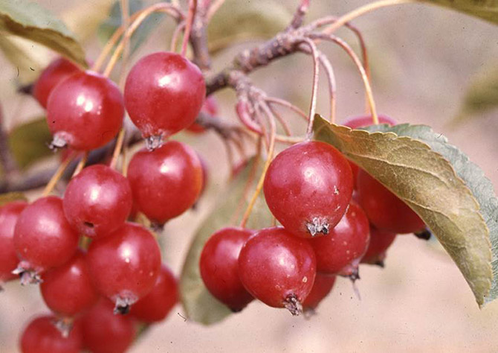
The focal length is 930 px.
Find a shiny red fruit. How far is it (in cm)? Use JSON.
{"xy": [308, 188], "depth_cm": 21.5}
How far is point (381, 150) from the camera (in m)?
0.216
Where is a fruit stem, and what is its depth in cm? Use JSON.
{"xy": [314, 86], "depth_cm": 23.0}
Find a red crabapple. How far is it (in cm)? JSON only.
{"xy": [163, 95], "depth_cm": 23.1}
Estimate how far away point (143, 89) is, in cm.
23.2
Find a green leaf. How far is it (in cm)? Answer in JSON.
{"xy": [427, 189], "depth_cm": 21.4}
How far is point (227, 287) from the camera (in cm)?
24.0
